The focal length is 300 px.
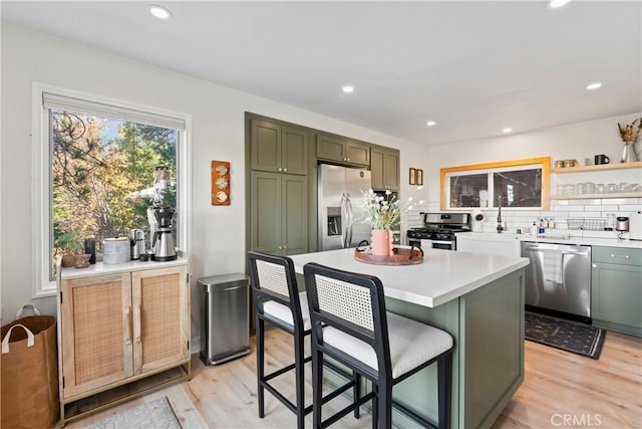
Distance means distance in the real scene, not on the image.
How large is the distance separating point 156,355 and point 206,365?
19.6 inches

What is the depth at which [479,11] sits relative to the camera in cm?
177

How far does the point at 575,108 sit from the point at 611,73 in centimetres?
94

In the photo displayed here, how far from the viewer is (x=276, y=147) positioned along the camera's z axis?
331cm

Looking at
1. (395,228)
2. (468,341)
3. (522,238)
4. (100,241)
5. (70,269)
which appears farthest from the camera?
(395,228)

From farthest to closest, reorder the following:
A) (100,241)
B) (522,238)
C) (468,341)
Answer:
1. (522,238)
2. (100,241)
3. (468,341)

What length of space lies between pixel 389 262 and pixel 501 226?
3638 millimetres

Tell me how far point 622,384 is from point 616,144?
298cm

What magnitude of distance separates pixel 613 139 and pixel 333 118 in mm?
3518

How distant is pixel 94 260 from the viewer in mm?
2094

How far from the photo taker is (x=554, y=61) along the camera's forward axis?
2348 millimetres

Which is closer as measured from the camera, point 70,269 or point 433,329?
point 433,329

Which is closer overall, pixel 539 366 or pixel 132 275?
pixel 132 275

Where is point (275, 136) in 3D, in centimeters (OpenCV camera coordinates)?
(-51, -87, 331)

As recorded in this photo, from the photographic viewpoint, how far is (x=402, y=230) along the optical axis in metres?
5.21

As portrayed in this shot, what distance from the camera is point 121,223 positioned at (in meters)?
2.46

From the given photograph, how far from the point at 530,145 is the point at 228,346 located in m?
4.85

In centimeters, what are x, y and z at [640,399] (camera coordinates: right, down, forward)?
(220, 127, 205)

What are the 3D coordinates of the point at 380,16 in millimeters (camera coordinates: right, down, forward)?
(365, -1209, 1824)

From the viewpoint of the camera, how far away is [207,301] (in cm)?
251

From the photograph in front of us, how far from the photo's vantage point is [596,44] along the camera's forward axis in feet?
6.91

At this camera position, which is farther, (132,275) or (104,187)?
(104,187)

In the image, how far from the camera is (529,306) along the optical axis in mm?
3822
